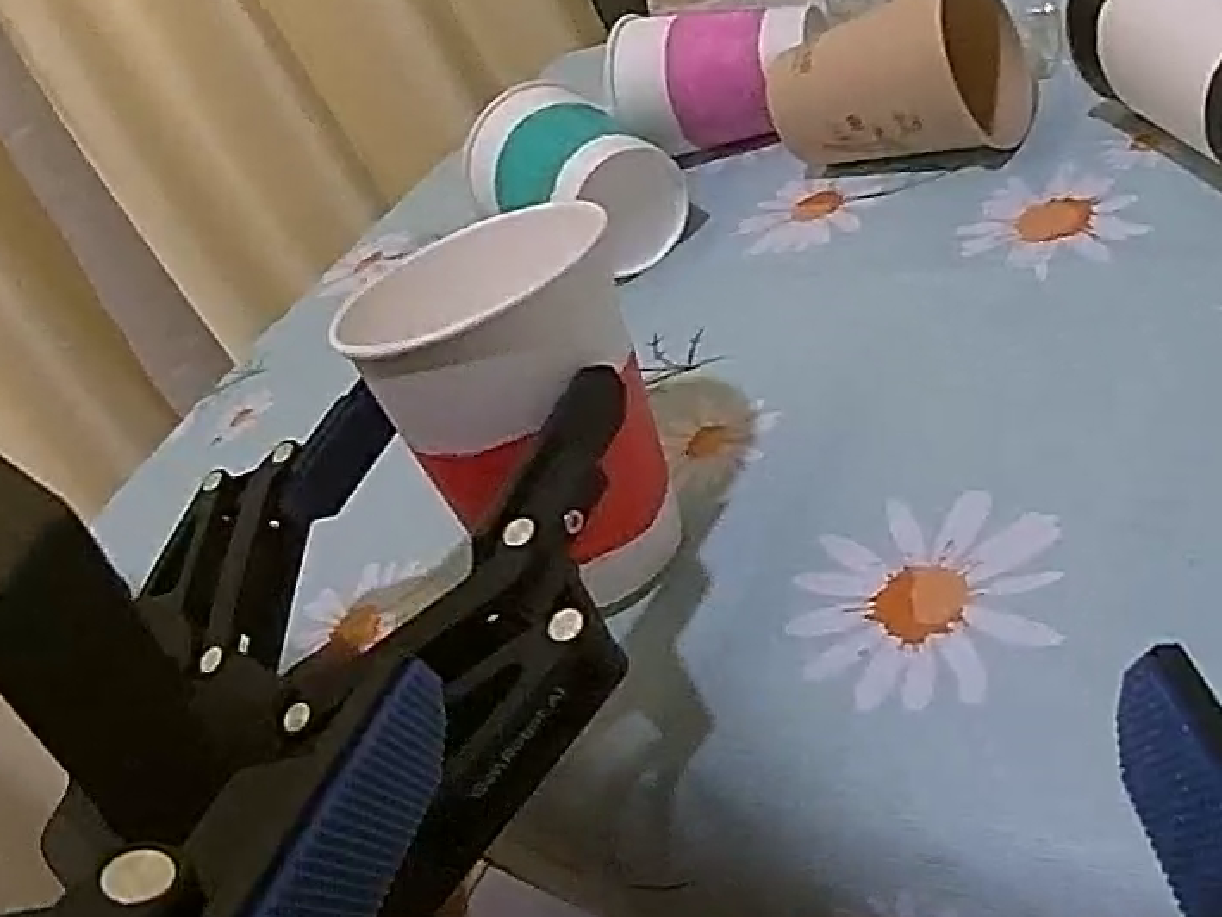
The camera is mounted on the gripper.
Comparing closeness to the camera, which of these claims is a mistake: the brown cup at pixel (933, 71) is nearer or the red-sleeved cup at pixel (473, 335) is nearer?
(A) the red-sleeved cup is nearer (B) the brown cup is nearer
B
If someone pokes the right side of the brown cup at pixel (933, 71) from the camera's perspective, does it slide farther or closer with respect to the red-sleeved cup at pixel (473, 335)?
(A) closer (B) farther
A
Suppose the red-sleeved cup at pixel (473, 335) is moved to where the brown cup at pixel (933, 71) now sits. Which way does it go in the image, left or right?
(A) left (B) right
B
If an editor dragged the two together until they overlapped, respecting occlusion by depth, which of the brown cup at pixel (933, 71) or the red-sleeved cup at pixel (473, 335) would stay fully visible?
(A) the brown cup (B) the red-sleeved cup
B
